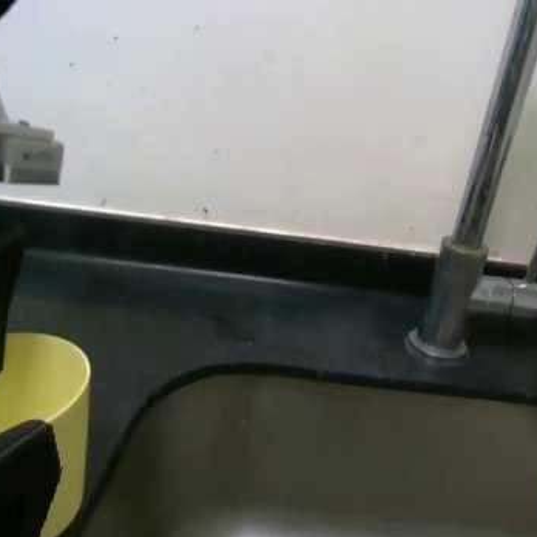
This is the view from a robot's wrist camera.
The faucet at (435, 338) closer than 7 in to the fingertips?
No.
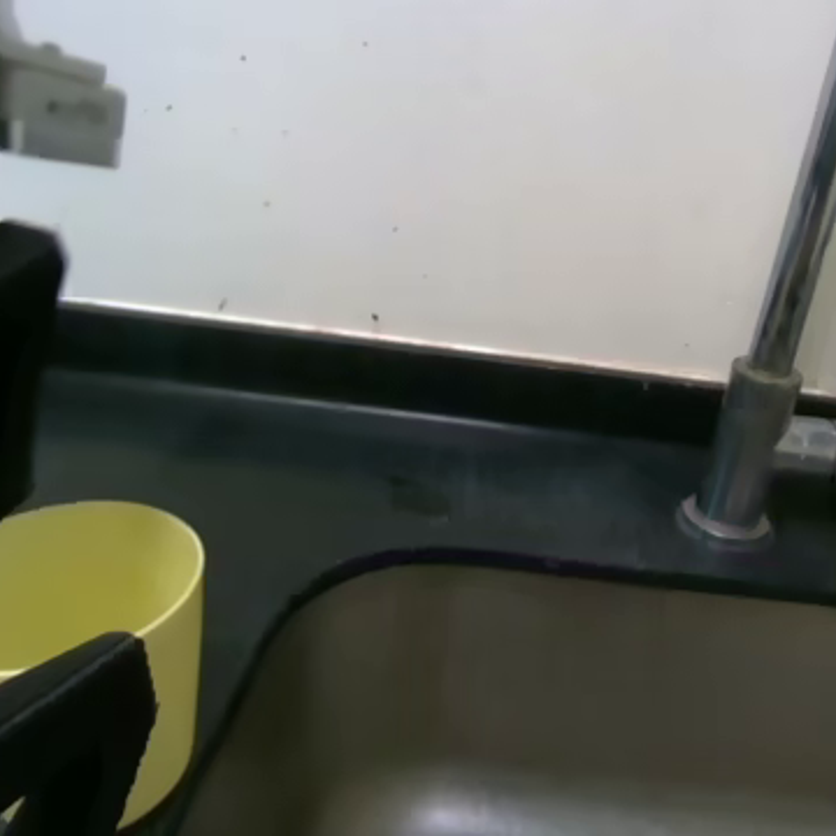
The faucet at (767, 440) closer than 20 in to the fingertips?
Yes.
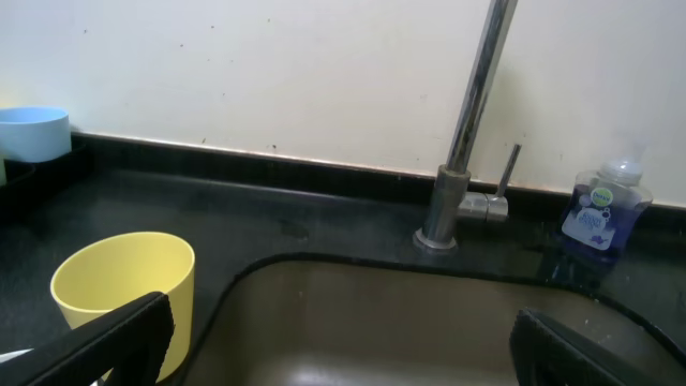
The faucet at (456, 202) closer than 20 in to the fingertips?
Yes.
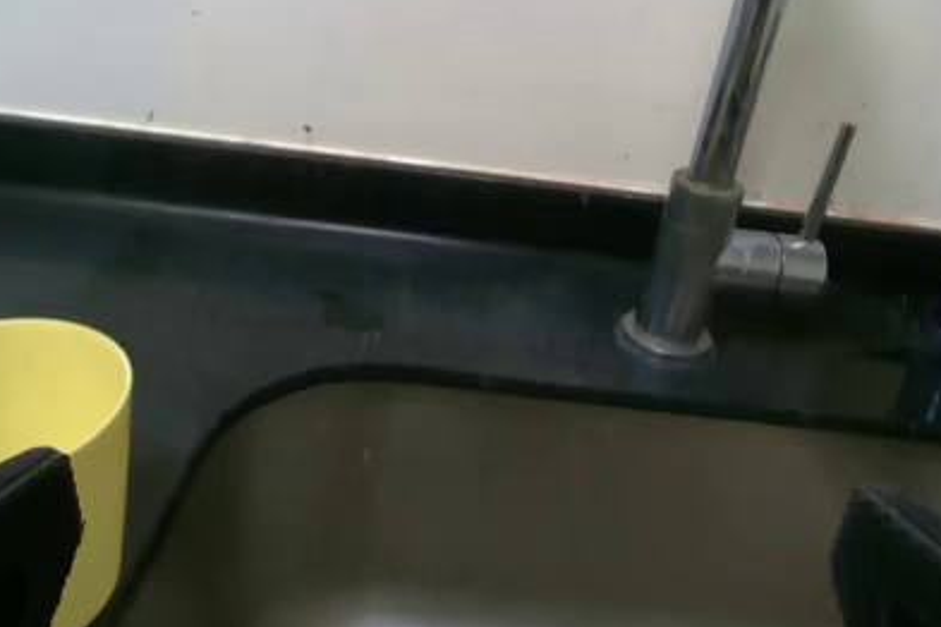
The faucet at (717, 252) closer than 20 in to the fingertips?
Yes.
